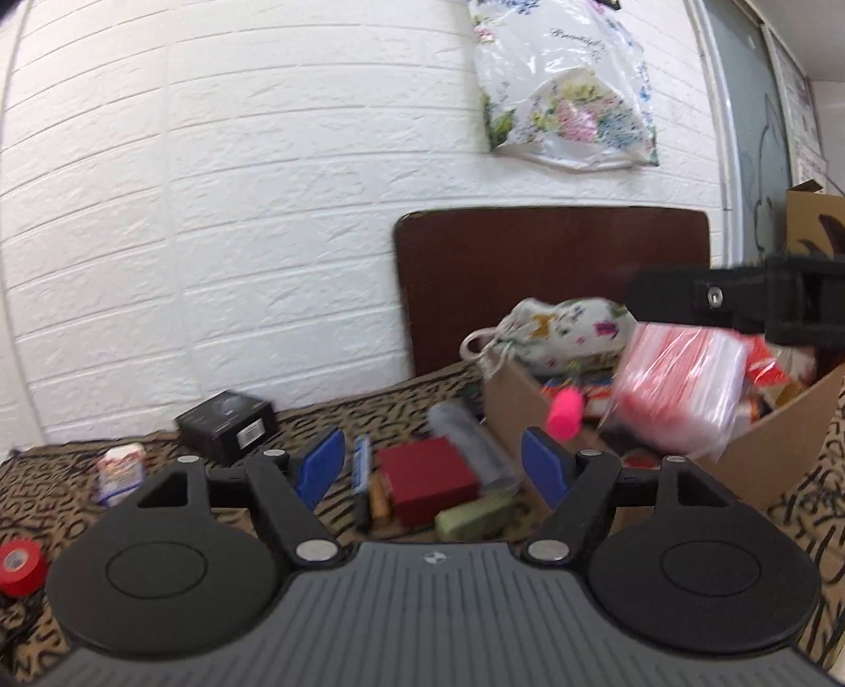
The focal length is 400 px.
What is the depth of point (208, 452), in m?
0.33
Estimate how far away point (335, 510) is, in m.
0.28
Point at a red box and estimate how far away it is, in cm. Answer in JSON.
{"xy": [426, 475], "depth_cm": 26.7}
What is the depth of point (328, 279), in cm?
47.2
